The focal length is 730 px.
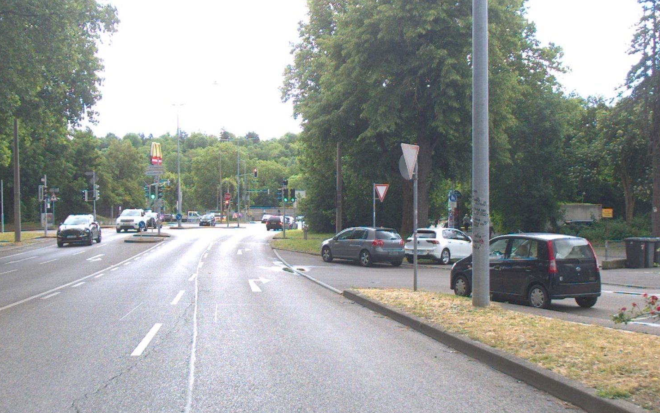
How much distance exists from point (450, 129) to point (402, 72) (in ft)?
19.7

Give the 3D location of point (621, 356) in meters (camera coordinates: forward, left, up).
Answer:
(8.05, -3.19, -1.57)

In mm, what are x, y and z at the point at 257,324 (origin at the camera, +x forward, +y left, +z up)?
(12041, 1206, -1875)

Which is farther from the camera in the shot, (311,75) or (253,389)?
(311,75)

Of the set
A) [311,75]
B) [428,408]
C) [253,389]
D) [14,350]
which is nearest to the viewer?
[428,408]

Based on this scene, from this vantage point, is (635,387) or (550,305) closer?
(635,387)

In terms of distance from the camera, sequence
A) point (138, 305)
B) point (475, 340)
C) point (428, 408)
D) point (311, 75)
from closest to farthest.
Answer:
point (428, 408)
point (475, 340)
point (138, 305)
point (311, 75)

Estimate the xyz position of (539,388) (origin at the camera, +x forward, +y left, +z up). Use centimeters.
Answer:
(739, -211, -175)

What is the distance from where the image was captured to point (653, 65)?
134 ft

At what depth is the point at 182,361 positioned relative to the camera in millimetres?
8611

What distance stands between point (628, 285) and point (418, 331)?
41.0 feet

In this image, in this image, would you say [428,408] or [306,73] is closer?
[428,408]

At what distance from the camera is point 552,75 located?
165 ft

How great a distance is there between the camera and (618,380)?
7012 millimetres

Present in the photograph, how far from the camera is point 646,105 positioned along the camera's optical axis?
137ft

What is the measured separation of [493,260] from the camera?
16025 millimetres

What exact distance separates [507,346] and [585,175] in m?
38.9

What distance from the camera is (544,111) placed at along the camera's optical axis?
152ft

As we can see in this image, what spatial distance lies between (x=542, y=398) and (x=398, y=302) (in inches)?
280

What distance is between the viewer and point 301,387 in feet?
23.9

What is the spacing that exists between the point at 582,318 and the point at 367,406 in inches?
306

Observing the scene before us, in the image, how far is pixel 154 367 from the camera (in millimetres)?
8132

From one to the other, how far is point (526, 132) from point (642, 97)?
7.75 meters
